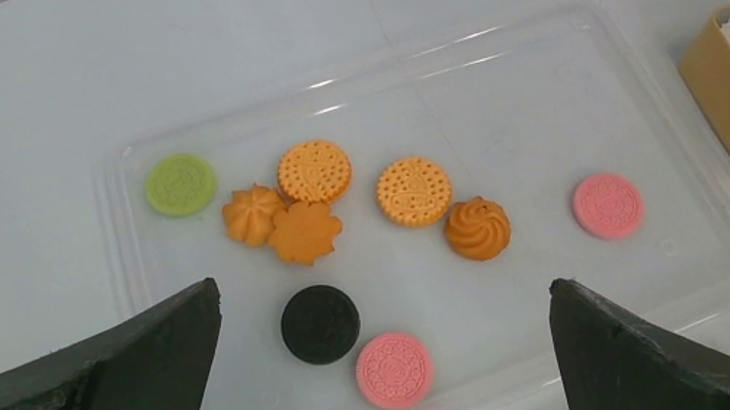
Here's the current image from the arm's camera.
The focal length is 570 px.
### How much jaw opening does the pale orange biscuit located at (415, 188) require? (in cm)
approximately 4.8 cm

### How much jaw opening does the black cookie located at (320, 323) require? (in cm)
approximately 4.6 cm

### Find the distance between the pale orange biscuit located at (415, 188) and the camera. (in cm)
approximately 36.6 cm

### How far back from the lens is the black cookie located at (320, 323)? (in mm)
approximately 330 mm

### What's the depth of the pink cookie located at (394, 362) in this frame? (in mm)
approximately 328 mm

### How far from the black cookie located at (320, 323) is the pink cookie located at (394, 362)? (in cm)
approximately 4.8 cm

